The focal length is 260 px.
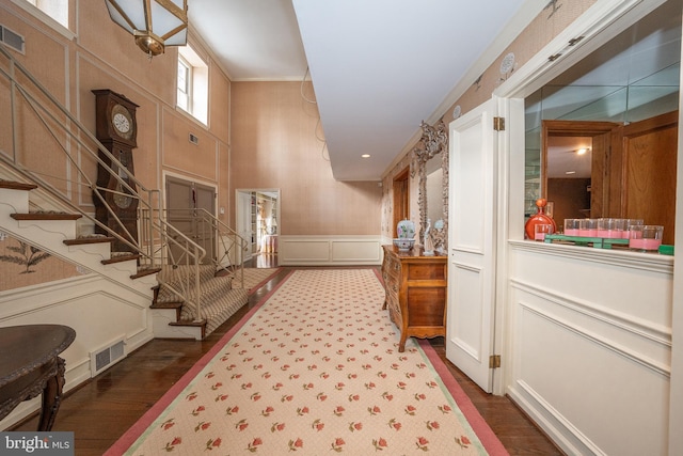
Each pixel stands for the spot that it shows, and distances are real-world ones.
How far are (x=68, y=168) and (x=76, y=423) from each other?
286 cm

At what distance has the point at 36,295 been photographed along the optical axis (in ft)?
5.52

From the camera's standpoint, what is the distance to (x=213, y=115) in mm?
6285

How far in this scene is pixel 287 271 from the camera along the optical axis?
643 centimetres

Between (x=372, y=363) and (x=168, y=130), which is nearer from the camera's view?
(x=372, y=363)

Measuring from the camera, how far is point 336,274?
19.7ft

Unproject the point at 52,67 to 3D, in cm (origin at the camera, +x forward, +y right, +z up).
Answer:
(283, -320, 177)

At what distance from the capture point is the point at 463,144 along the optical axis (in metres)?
2.12

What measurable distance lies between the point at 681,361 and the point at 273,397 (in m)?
2.02

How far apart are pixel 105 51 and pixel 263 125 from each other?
3905 millimetres

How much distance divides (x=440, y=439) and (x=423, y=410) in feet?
0.72

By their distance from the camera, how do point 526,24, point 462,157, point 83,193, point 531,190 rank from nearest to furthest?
1. point 526,24
2. point 462,157
3. point 531,190
4. point 83,193

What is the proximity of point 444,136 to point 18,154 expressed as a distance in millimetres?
4318

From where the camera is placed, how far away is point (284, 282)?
5254mm

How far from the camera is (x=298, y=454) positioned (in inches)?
53.3

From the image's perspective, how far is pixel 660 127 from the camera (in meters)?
2.04

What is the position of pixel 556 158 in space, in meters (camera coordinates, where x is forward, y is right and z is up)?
(4.23, 3.55, 1.15)

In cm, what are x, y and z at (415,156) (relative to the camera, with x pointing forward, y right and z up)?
(386, 112, 108)

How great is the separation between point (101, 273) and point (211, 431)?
1.63 meters

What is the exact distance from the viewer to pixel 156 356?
93.4 inches

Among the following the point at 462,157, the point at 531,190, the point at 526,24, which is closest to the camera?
the point at 526,24

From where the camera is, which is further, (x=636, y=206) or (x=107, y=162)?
(x=107, y=162)

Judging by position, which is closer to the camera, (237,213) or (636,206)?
(636,206)
